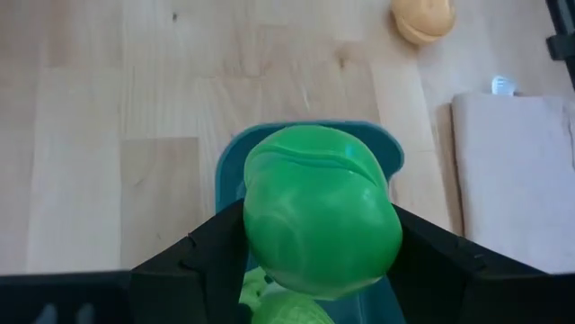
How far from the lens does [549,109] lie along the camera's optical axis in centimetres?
24.4

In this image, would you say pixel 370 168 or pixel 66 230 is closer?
pixel 370 168

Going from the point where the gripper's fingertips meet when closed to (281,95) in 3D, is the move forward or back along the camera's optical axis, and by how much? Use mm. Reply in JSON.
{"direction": "forward", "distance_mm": 95}

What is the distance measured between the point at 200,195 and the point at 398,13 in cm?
21.3

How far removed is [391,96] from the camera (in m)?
0.226

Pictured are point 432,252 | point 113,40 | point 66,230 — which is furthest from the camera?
point 113,40

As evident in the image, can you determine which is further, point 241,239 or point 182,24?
point 182,24

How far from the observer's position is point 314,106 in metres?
0.209

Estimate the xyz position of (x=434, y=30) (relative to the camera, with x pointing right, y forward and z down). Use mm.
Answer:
(117, 233, -109)

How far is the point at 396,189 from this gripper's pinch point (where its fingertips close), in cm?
12.0

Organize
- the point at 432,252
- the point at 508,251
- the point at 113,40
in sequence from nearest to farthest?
the point at 432,252, the point at 113,40, the point at 508,251

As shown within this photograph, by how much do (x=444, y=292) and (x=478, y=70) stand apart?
25.5 centimetres

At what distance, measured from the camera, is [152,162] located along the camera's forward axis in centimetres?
17.5

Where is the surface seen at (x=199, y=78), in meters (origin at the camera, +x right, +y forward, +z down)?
(-0.060, 0.193, -0.057)

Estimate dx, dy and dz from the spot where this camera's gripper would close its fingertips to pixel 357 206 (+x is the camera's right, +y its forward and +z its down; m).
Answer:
(0.007, -0.038, -0.009)

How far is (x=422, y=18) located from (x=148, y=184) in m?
0.238

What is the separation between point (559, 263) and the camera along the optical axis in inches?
8.37

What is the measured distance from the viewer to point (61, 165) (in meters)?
0.163

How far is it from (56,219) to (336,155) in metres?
0.164

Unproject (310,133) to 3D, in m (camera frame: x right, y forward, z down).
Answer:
(0.006, 0.083, -0.009)

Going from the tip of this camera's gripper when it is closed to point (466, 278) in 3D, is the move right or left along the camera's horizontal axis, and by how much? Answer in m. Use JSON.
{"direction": "right", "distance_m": 0.027}

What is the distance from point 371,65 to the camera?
22.8cm

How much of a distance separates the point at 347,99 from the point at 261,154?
0.481 ft

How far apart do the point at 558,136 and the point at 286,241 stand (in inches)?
11.14

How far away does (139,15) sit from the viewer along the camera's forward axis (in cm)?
19.3

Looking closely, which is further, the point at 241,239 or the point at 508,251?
the point at 508,251

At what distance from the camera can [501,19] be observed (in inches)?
10.91
